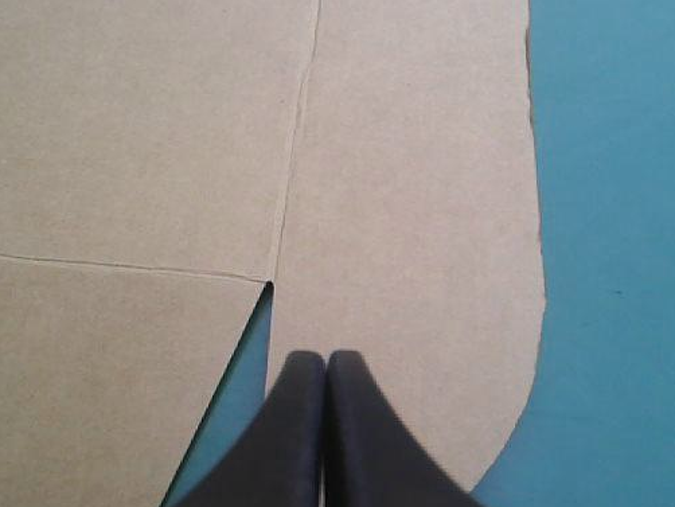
### Depth of the narrow notch at x=242, y=351 from the viewer? If it isn't there, say "N/A".
233 mm

